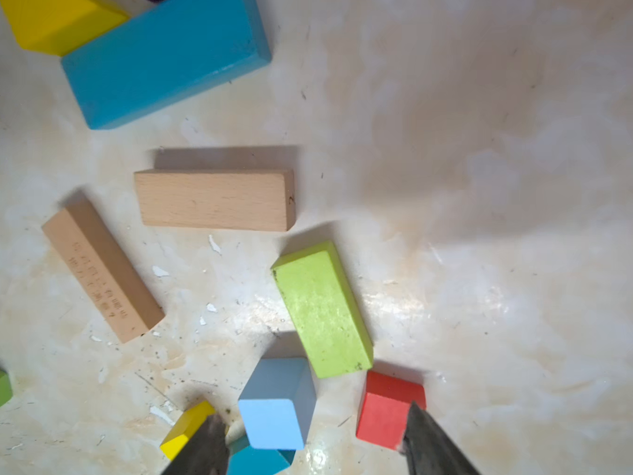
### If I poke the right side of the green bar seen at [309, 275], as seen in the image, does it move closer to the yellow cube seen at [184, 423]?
yes

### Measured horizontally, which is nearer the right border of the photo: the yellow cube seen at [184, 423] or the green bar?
the green bar

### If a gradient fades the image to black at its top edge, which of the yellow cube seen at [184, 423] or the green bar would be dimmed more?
the green bar

